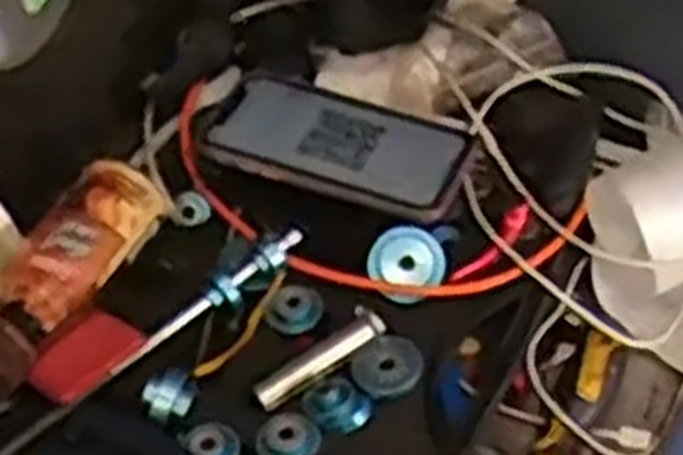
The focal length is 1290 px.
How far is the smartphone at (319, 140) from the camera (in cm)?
75.3
